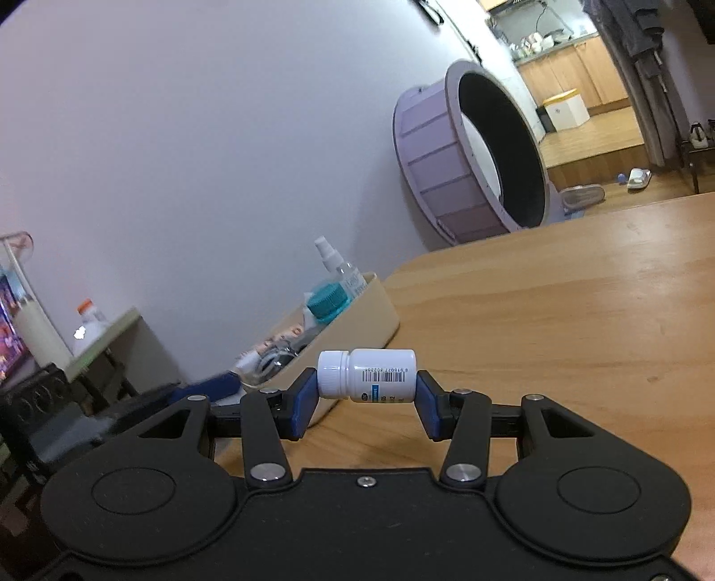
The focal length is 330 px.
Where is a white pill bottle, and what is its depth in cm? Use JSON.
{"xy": [371, 376], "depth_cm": 14.5}
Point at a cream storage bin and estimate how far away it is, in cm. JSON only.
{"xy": [567, 111], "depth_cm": 222.3}
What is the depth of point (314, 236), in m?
1.062
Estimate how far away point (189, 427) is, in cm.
7.1
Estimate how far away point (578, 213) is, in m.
1.424
